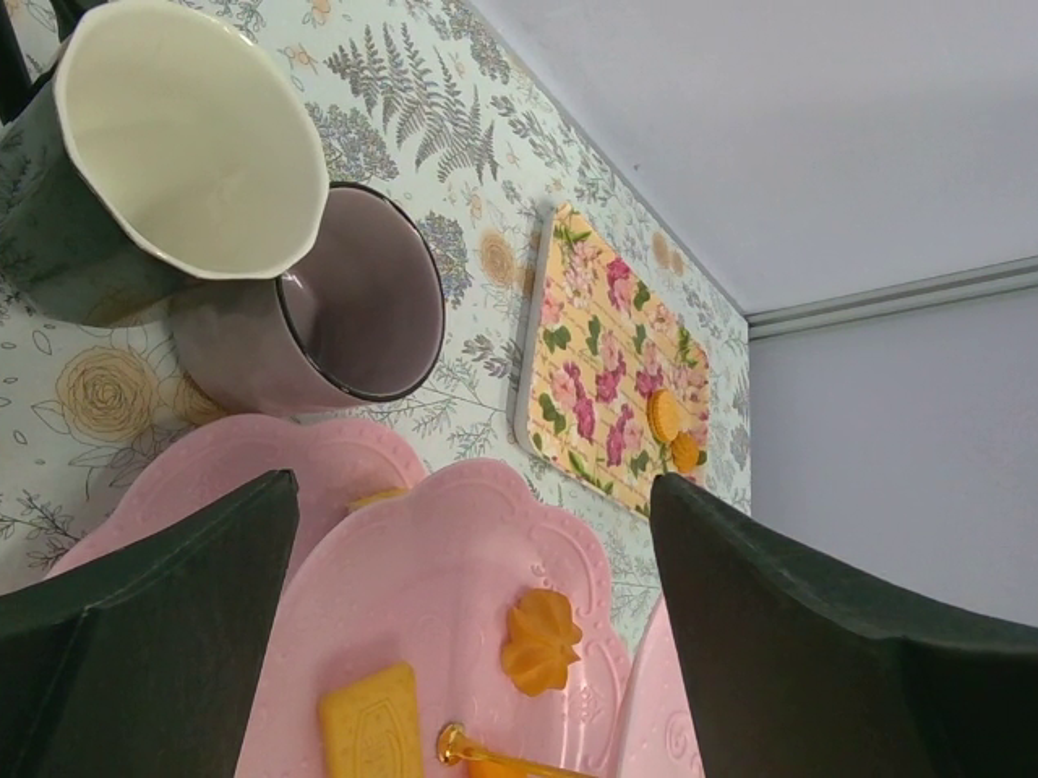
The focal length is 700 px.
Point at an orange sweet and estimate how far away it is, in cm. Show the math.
Location: (545, 632)
Opposite edges: (532, 696), (551, 592)
Size in the image = sqrt((551 - 532)^2 + (696 - 592)^2) = 106 px
Physical size ≈ 4.2 cm
Distance = focal length * physical size / size in the image = 700 * 4.2 / 106 = 27.7 cm
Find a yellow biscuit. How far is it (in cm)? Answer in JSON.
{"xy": [368, 712], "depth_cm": 21.7}
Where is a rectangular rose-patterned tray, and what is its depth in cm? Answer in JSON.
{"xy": [612, 352], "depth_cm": 59.8}
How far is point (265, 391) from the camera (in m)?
0.281
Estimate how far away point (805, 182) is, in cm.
69.3
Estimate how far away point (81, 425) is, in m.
0.269
